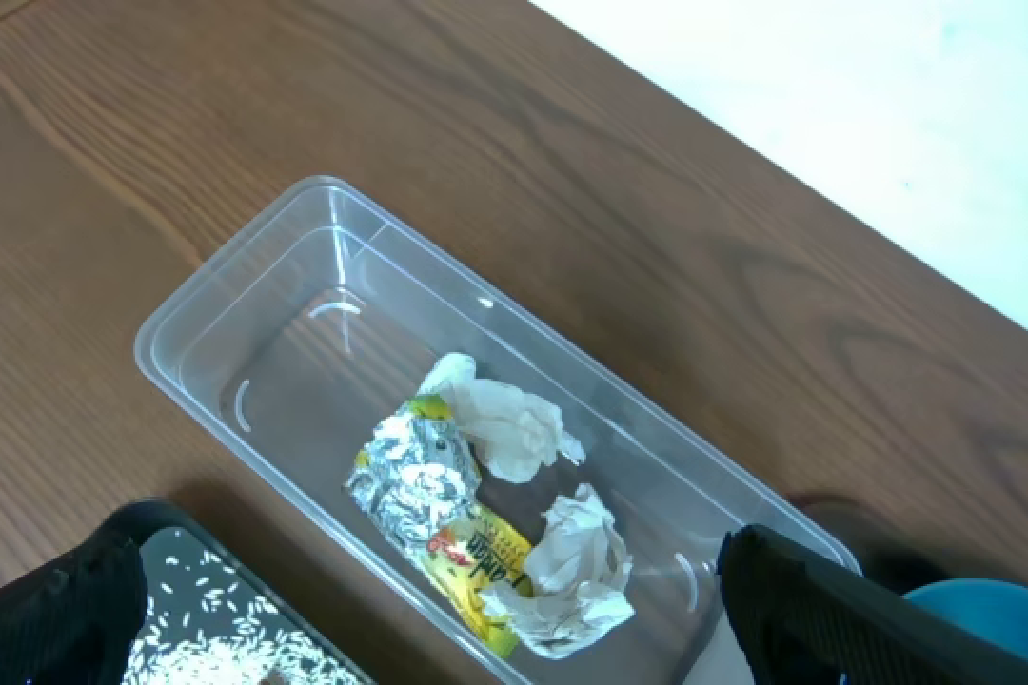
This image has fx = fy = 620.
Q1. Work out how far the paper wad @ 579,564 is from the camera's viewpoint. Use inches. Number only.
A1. 12.5

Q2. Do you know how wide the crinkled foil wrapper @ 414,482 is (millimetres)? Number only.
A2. 66

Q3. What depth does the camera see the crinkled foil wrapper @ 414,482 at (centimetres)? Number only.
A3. 31.6

